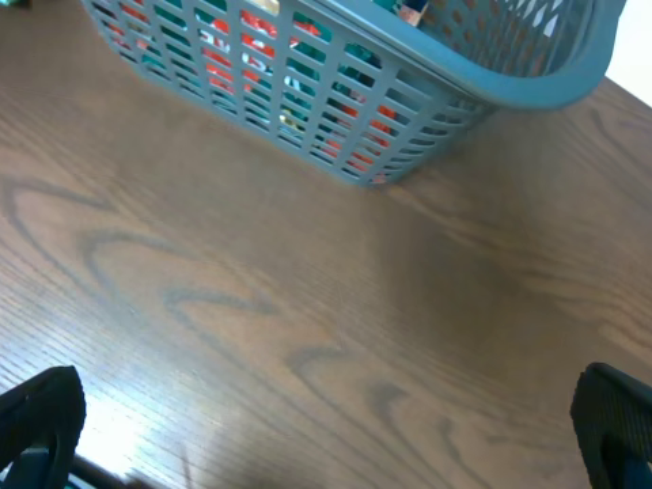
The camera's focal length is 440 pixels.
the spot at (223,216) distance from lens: 46.5cm
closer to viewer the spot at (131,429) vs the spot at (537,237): the spot at (131,429)
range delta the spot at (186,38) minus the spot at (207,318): -8.9cm
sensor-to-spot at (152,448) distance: 40.3cm
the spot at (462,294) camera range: 49.6cm
